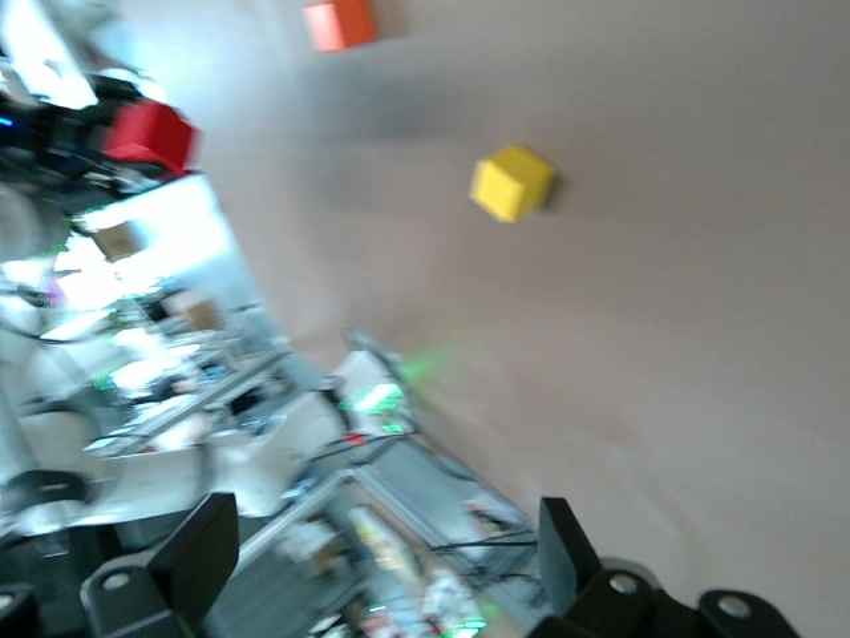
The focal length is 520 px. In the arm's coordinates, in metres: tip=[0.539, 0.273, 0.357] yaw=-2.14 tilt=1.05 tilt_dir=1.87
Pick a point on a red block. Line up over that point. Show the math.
Red block: pixel (149, 132)
Going straight down, the gripper lands at: (824, 132)
Error right in the picture: about -0.416 m
Error up in the picture: about -0.058 m
Picture right, in the arm's axes = (cos(yaw), sin(yaw)) = (cos(-2.14), sin(-2.14)) = (-0.539, -0.842)
Picture up, in the arm's axes = (-sin(yaw), cos(yaw)) = (0.842, -0.539)
Move = error right * picture right + error up * picture up = -0.416 * (-0.539, -0.842) + (-0.058) * (0.842, -0.539) = (0.175, 0.382) m
Target = tip + move = (0.539, 0.273) + (0.175, 0.382) = (0.714, 0.655) m
Length of the move = sqrt(0.175^2 + 0.382^2) = 0.420 m
Lined up before the move (within 0.02 m)? 0.420 >= 0.02, so no
